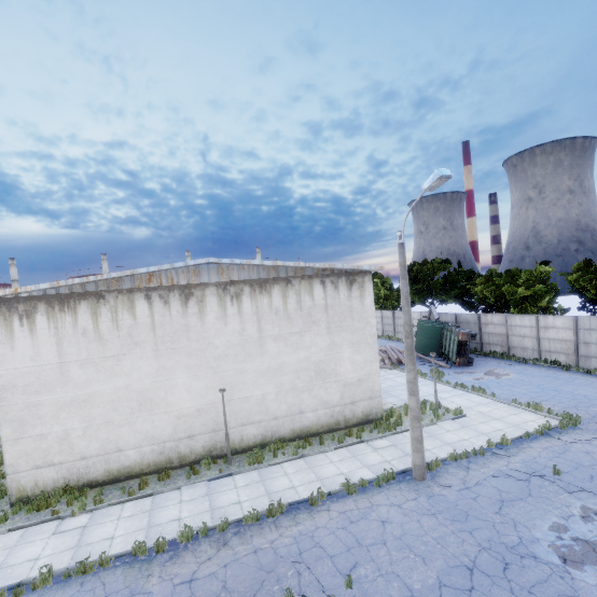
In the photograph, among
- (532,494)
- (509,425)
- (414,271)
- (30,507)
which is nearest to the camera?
(532,494)

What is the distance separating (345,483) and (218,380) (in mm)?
6952

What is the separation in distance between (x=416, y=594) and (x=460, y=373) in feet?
67.6

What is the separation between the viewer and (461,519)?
9.92m

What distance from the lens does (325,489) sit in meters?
12.2

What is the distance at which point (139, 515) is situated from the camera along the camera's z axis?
11.8 metres

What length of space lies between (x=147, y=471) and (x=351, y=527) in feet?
30.2

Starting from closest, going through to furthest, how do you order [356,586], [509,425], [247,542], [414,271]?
[356,586] < [247,542] < [509,425] < [414,271]

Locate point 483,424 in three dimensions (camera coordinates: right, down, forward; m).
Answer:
(9.01, 6.17, 16.43)

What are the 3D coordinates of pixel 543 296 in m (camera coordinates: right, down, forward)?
(19.94, -0.03, 27.71)

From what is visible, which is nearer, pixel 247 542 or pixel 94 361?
pixel 247 542

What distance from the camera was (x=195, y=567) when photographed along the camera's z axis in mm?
9140

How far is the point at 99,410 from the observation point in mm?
14077

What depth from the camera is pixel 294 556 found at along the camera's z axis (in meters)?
9.11

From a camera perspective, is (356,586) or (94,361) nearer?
(356,586)

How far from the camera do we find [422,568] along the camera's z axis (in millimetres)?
8334

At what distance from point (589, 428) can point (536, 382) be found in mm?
7604

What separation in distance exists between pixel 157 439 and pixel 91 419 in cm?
273

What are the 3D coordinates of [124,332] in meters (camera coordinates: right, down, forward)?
(-7.23, 1.47, 14.43)

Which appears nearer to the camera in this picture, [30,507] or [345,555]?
[345,555]

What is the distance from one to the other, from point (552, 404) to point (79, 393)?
2281 centimetres

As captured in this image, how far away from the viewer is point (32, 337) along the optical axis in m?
13.5

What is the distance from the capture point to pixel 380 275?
52.7 m
